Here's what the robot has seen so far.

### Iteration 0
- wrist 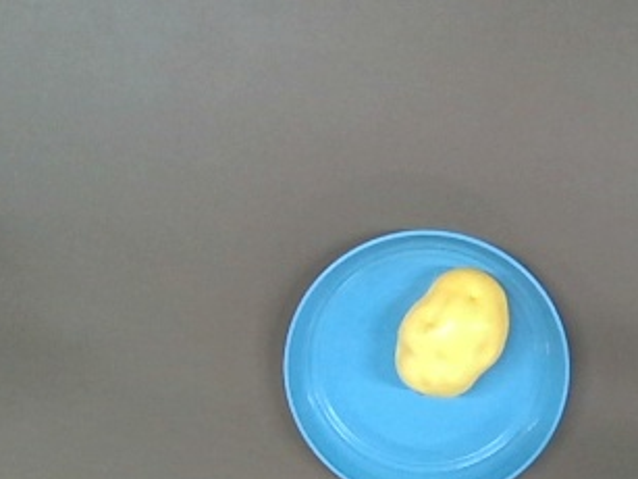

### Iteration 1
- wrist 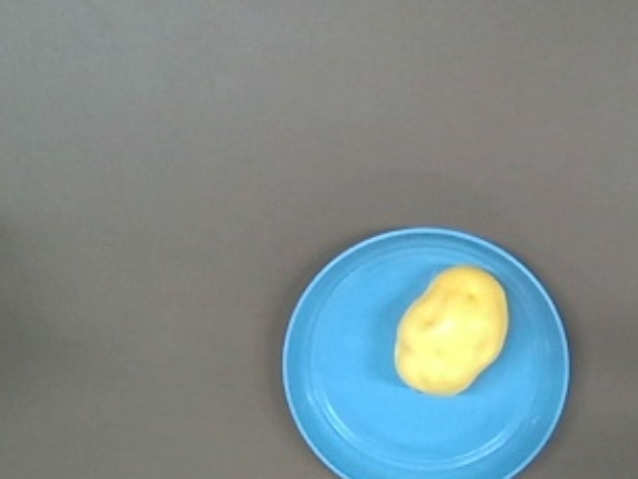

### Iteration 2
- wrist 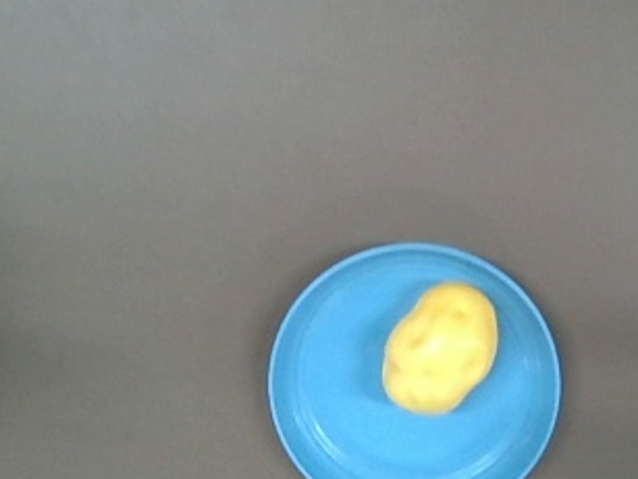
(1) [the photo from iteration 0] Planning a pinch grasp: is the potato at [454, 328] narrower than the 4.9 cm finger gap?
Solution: No
